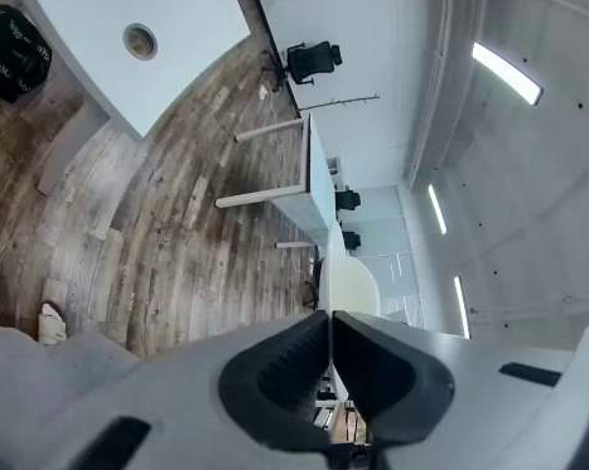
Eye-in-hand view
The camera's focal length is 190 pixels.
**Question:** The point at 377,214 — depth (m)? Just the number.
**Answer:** 4.700

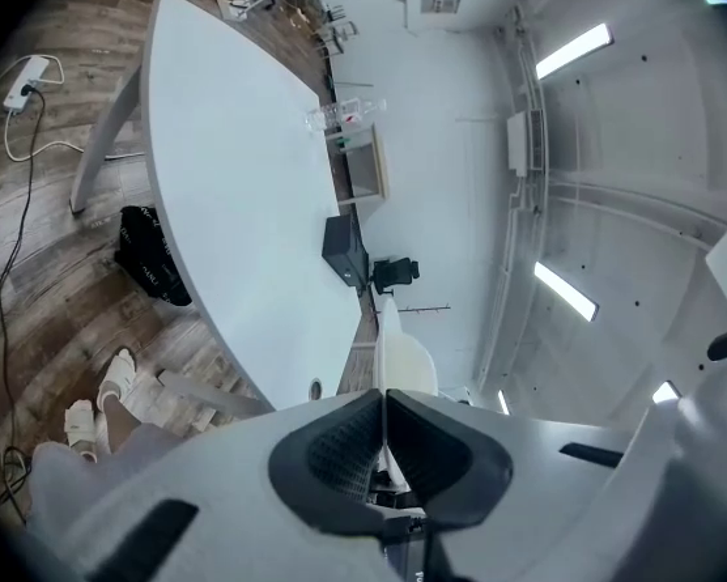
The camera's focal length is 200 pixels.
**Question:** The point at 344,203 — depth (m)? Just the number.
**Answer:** 2.458

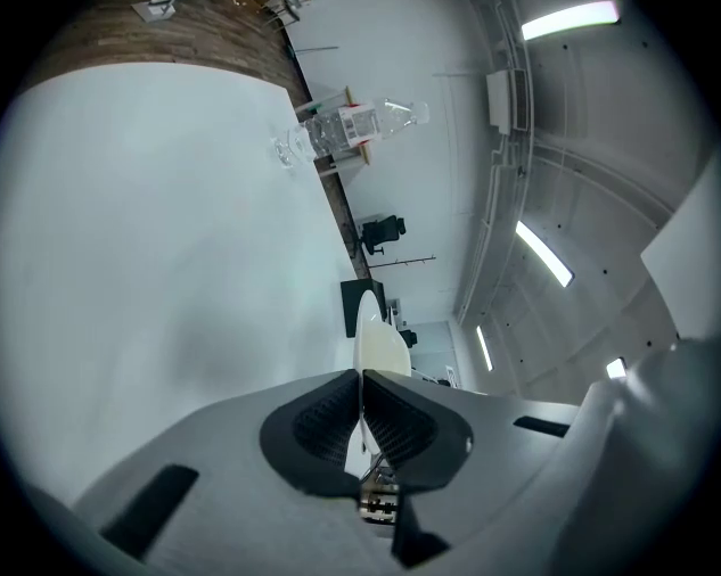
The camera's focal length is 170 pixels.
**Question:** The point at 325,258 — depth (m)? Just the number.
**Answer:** 0.330

